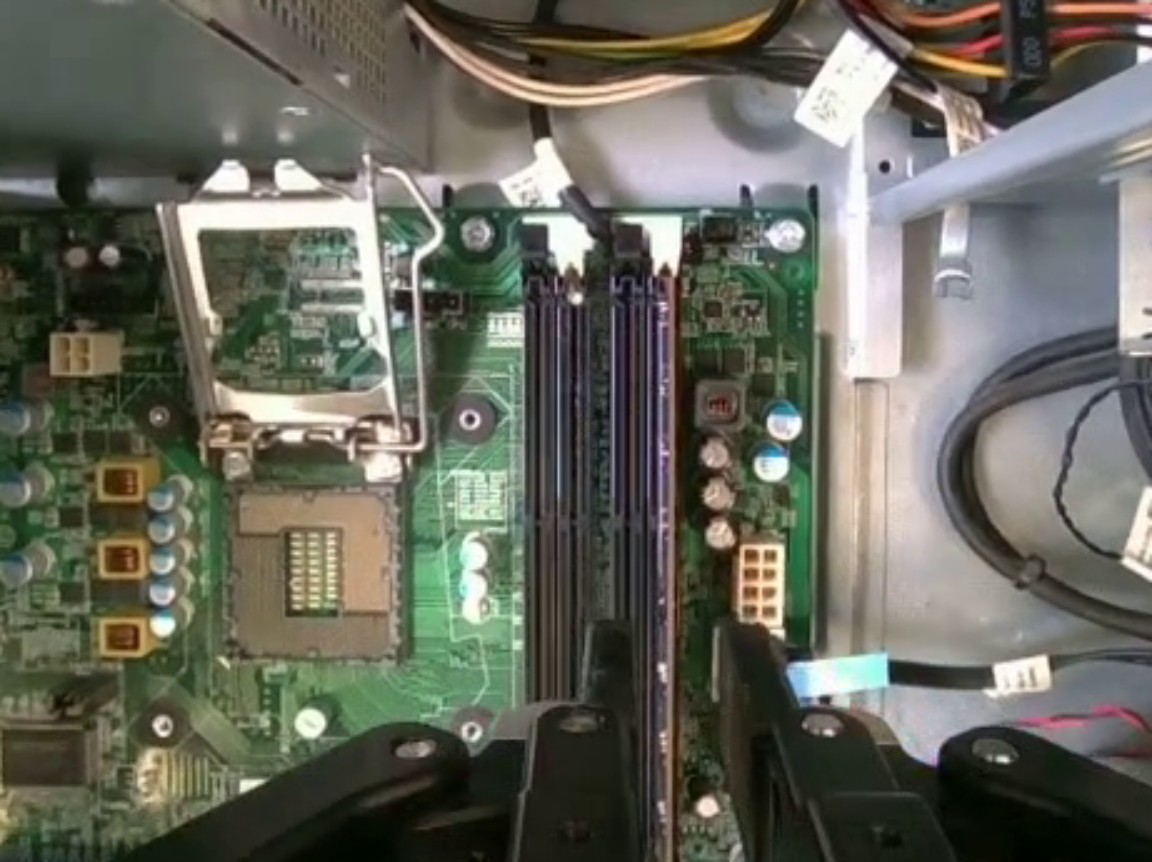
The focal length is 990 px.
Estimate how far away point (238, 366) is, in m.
0.235
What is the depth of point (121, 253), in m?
0.231
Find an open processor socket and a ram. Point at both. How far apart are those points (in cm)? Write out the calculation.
Open processor socket: pixel (311, 563), depth ≈ 23.6 cm
Ram: pixel (660, 485), depth ≈ 21.2 cm
Gap across the image ≈ 8.5 cm
Depth gap = 23.6 − 21.2 = 2.4 cm
Straight-line distance = √(gap across the image² + depth gap²) = √(8.5² + 2.4²) = 8.8 cm
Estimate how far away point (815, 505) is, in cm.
23.8
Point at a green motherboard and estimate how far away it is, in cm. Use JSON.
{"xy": [463, 563], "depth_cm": 22.9}
